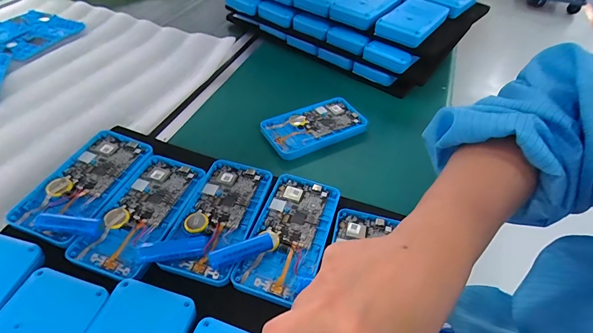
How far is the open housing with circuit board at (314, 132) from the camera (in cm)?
42.0
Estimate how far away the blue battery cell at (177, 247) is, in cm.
27.2
